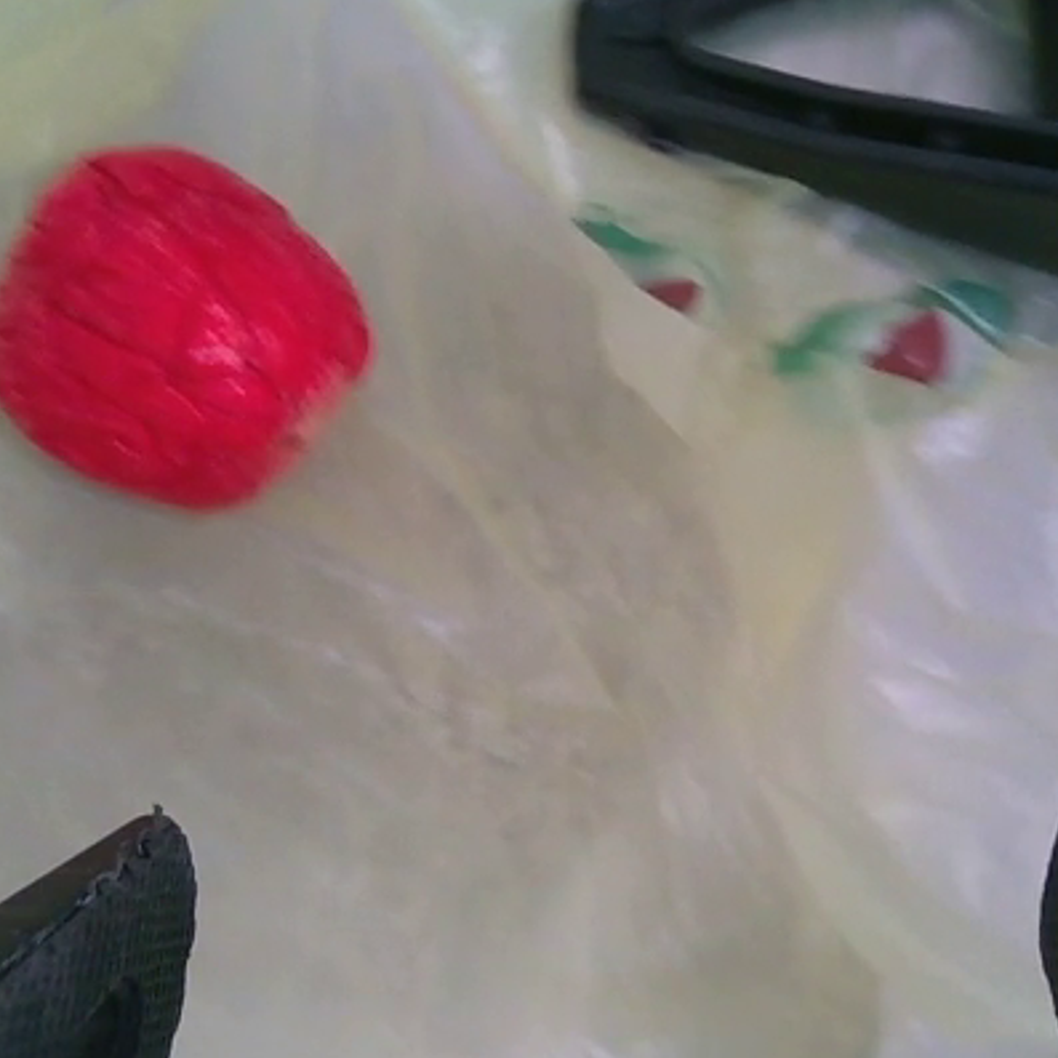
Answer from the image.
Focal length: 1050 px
**Would the red fruit located at (169,323) turn out too wide for fingers spreading to 6 inches?
A: Yes B: No**
B

**Which way along the image's horizontal axis does the red fruit located at (169,323) need to go to meet the plastic bag located at (555,744)? Pick left or right.
A: right B: left**
A

**On the screen, to get to the red fruit located at (169,323), which vertical direction does the plastic bag located at (555,744) need to take?
A: down B: up**
B

